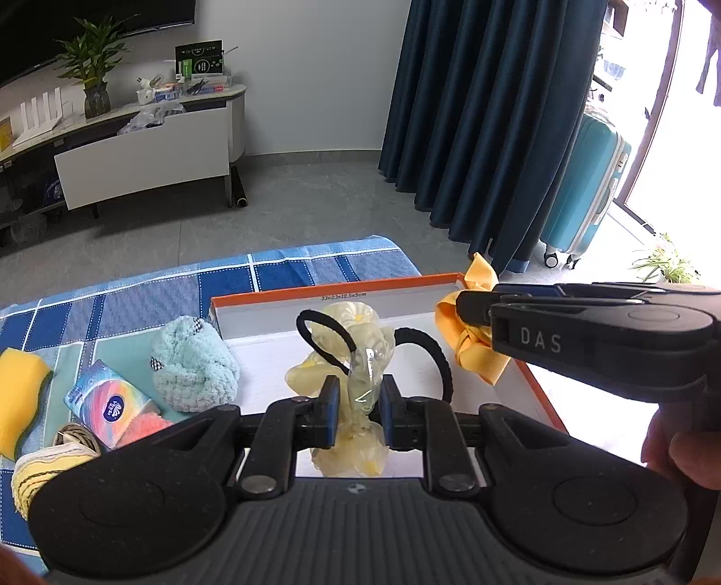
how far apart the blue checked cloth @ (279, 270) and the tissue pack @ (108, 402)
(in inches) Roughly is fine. Straight line: 8 in.
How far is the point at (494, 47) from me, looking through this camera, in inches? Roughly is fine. The camera is 26 in from the point at (494, 47).
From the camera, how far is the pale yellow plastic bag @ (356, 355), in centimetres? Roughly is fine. Maybe 14 cm.
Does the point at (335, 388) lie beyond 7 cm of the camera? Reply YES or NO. YES
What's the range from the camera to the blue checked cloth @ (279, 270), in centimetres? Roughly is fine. It's about 32 cm away.
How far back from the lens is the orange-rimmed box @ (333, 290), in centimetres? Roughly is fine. The camera is 25 cm from the orange-rimmed box @ (333, 290).
